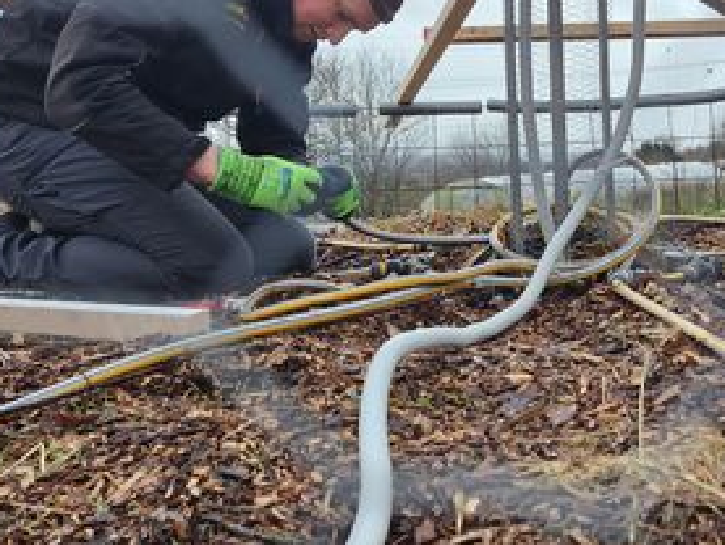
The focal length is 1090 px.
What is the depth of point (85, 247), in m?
2.294
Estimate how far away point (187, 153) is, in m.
2.175
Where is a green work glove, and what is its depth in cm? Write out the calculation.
Pixel: (265, 182)
Endpoints: (218, 174), (315, 195)
Apparent span = sqrt((315 - 218)^2 + (195 - 174)^2) = 99 px
True span ≈ 20.9 cm
Distance from the camera = focal length * true span / apparent span = 1090 * 20.9 / 99 = 230.1 cm
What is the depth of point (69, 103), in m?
2.083
